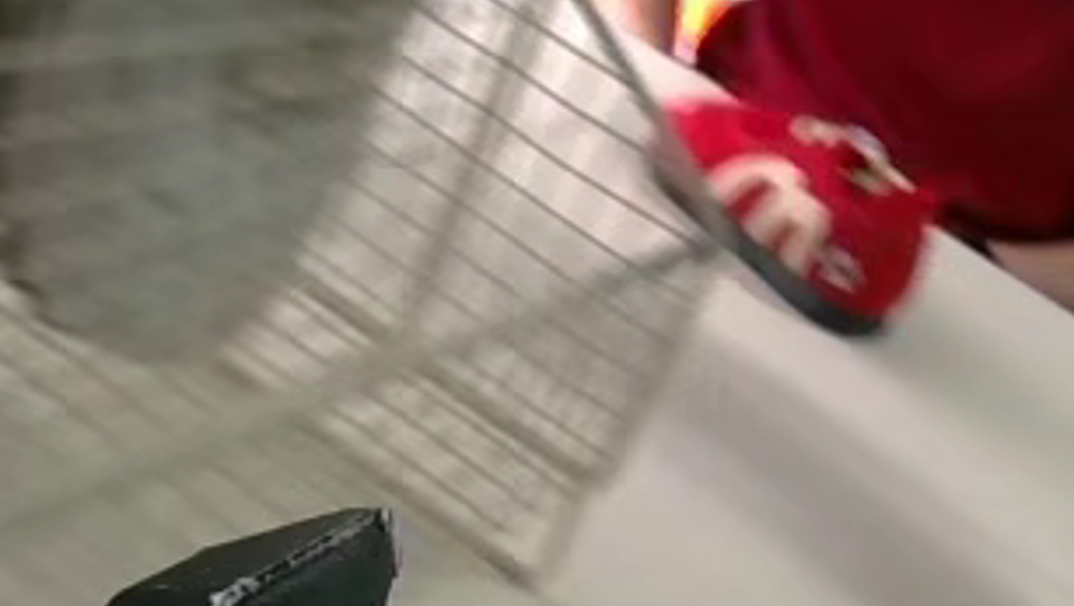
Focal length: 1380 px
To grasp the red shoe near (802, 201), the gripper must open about 8 cm.
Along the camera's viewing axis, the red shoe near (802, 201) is 58 cm out.
